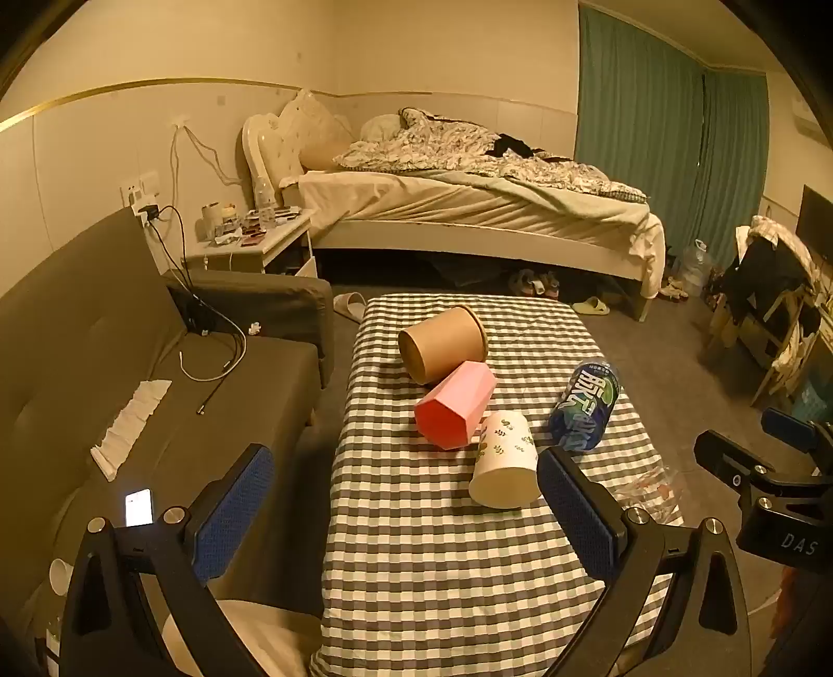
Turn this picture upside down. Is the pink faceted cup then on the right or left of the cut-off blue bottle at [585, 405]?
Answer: right
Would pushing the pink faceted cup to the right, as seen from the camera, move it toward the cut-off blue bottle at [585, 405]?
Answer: yes
